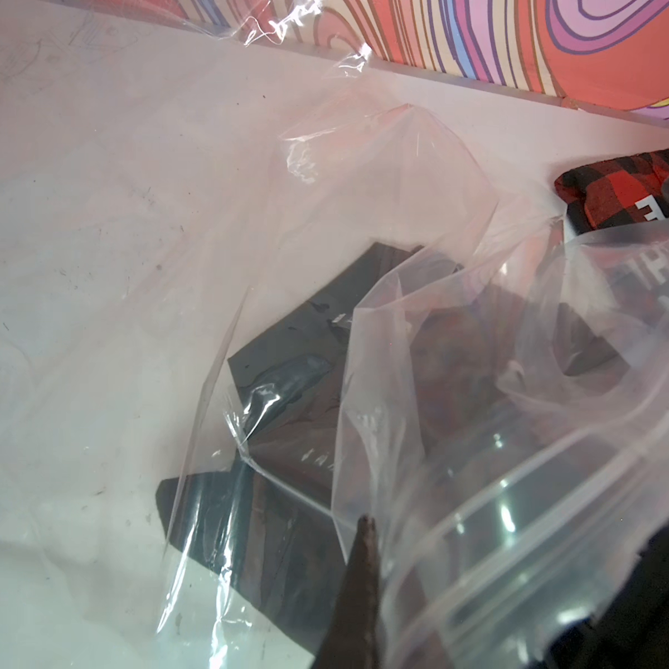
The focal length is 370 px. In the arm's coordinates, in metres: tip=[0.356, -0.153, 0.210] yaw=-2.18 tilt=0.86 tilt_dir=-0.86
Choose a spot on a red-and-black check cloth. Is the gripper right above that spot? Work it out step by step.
Red-and-black check cloth: pixel (610, 190)
Spot straight below the gripper: (303, 499)
Error right in the image: about 0.303 m
Error up in the image: about 0.279 m
Image right, in the arm's axes = (cos(yaw), sin(yaw)) = (cos(-2.18), sin(-2.18)) = (-0.572, -0.820)
Image up, in the arm's axes = (-sin(yaw), cos(yaw)) = (0.820, -0.572)
Move = error right * image right + error up * image up = 0.303 * (-0.572, -0.820) + 0.279 * (0.820, -0.572) = (0.055, -0.408) m
Target = tip + move = (0.356, -0.153) + (0.055, -0.408) = (0.411, -0.561) m
Distance to move = sqrt(0.055^2 + (-0.408)^2) = 0.412 m
Lined up (within 0.02 m)? 0.412 >= 0.02, so no
